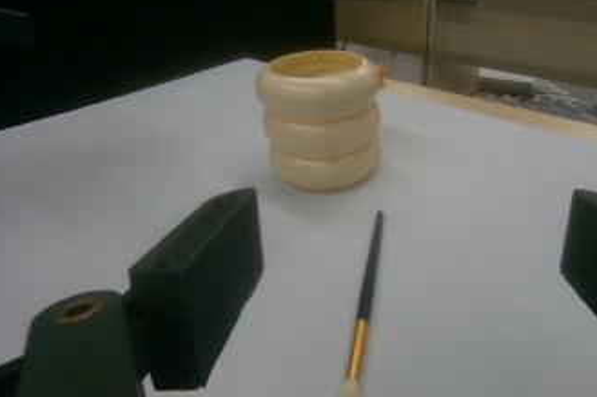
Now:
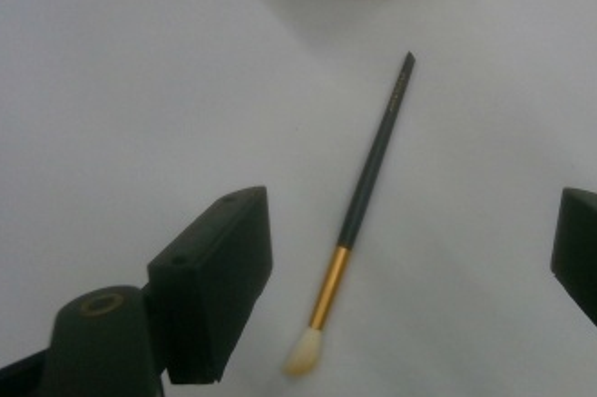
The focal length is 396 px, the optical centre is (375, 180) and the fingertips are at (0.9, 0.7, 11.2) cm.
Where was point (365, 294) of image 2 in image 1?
[389, 350]
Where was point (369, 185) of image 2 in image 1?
[372, 278]
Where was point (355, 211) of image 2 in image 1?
[366, 295]
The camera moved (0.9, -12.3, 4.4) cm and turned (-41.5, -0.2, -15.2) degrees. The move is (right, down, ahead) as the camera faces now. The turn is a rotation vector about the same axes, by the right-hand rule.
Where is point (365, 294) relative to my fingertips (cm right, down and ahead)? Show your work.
Match in image 1: (389, 350)
Lens distortion: small
With the camera's turn undone = (389, 350) rotated by (41.5, 0.2, 15.2) degrees = (385, 51)
Shift in y = 51 − 294 = -243 px
Pixels from centre = 51 − 180 = -129 px
Depth = (focal length × move down − pixels from centre × move ahead) / shift = (396 × (-12.3) − (-129) × 4.4) / (-243) = (-4870.8 − (-567.6)) / (-243) = -4303.2 / (-243) = 17.7 cm
Right of the camera = (x − centre x) × depth / focal length = (365 − 375) × 17.7 / 396 = -0.4 cm
Down from the camera = (y − centre y) × depth / focal length = (294 − 180) × 17.7 / 396 = 5.1 cm
From the fingertips = (right, down, depth) − fingertips = (-0.4, 5.1, 17.7) − (0.9, 0.7, 11.2) = (-1.3, 4.4, 6.5) cm
If I closed now, would that point be between the fingertips? no
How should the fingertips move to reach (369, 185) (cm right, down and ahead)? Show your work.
Match in image 1: (372, 278)
Lens distortion: small
With the camera's turn undone = (372, 278) rotated by (41.5, 0.2, 15.2) degrees = (387, -28)
Shift in y = -28 − 185 = -213 px
Pixels from centre = -28 − 180 = -208 px
Depth = (focal length × move down − pixels from centre × move ahead) / shift = (396 × (-12.3) − (-208) × 4.4) / (-213) = (-4870.8 − (-915.2)) / (-213) = -3955.6 / (-213) = 18.6 cm
Right of the camera = (x − centre x) × depth / focal length = (369 − 375) × 18.6 / 396 = -0.3 cm
Down from the camera = (y − centre y) × depth / focal length = (185 − 180) × 18.6 / 396 = 0.2 cm
From the fingertips = (right, down, depth) − fingertips = (-0.3, 0.2, 18.6) − (0.9, 0.7, 11.2) = (-1.2, -0.5, 7.4) cm
If I closed now, would that point be between the fingertips? no
